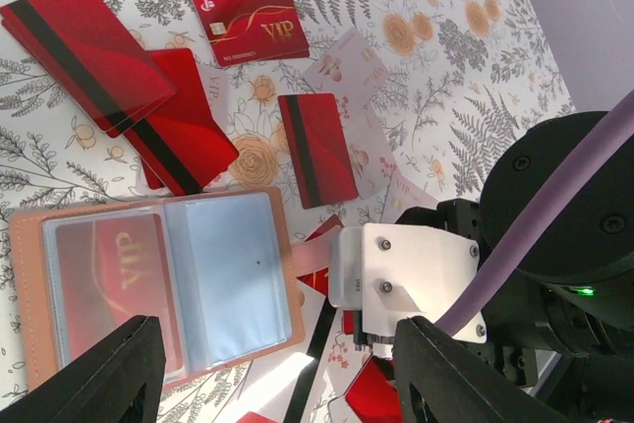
How big is the gap between the gripper tips and the open card holder at (27, 286), in inches?

6.4

